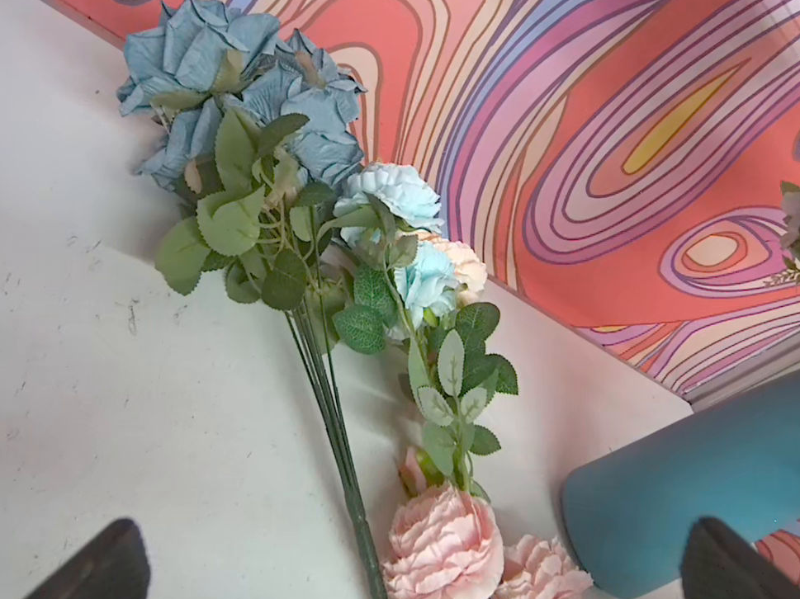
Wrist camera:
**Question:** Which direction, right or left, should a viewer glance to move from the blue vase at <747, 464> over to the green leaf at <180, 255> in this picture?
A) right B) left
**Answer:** B

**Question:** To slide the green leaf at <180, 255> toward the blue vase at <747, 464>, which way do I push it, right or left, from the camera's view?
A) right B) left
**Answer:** A

